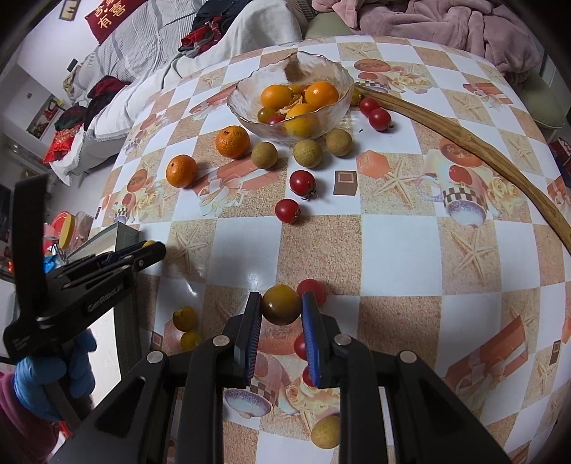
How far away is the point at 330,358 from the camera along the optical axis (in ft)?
0.222

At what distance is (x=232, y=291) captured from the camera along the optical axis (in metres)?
0.182

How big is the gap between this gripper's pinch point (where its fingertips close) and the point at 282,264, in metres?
0.051

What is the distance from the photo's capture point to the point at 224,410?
15.1 centimetres

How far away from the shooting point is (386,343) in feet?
0.439

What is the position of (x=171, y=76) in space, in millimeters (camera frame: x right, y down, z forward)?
(-474, -727, 657)

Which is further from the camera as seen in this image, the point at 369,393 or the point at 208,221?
the point at 208,221

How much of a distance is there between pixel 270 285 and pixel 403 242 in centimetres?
11.1

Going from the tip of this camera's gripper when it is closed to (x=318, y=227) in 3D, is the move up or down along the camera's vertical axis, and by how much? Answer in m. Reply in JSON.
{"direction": "up", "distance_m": 0.049}

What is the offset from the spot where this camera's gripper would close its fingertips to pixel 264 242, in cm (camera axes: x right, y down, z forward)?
(-1.4, -3.7, 5.7)

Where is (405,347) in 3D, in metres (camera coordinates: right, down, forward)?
(0.091, 0.075, 0.128)

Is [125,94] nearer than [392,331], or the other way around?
[392,331]

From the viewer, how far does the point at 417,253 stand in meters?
0.145

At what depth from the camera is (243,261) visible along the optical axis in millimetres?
187

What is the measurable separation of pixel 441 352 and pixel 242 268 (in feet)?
0.587

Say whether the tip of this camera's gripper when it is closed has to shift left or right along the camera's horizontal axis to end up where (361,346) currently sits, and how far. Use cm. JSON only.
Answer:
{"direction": "right", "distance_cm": 2.8}

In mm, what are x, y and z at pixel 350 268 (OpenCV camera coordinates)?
(53, 19, 158)

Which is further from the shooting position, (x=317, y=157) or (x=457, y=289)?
(x=317, y=157)

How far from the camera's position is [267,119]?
20.5 cm

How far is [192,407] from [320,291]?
115mm

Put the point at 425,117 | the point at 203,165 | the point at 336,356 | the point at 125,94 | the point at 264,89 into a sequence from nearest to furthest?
the point at 336,356
the point at 425,117
the point at 264,89
the point at 203,165
the point at 125,94

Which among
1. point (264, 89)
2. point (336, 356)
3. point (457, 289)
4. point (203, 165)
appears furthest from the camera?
point (203, 165)

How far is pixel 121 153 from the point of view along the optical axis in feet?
1.154

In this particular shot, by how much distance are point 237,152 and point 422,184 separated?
18.2 centimetres

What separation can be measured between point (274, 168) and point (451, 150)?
18.5 cm

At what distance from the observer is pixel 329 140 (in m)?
0.174

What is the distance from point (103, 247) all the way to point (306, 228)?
305mm
